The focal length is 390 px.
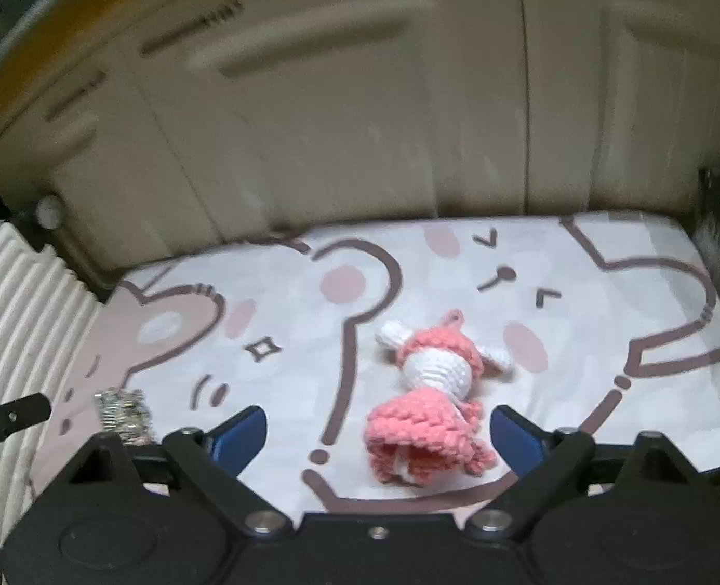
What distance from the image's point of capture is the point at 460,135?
1.094 ft

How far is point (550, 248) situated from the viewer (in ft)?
1.103

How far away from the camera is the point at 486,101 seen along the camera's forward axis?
302mm

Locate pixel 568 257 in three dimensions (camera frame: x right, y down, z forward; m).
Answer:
(0.195, -0.036, 0.324)

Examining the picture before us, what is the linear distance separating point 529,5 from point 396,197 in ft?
0.786

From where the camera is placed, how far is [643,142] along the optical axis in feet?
0.927

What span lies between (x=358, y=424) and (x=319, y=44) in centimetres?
31.4

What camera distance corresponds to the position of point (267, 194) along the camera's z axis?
1.386 feet

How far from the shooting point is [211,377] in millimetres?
326

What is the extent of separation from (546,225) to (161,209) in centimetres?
46.7

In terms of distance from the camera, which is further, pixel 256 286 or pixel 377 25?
pixel 256 286

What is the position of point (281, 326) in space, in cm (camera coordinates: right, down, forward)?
(-7.2, 3.1, 34.8)

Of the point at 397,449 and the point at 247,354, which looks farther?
the point at 247,354

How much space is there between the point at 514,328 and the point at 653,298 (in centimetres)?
14.2

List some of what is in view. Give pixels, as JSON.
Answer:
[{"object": "hair tie", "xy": [124, 414]}]

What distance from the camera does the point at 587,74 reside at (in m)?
0.254

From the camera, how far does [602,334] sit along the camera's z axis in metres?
0.265

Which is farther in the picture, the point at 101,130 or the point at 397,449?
the point at 101,130
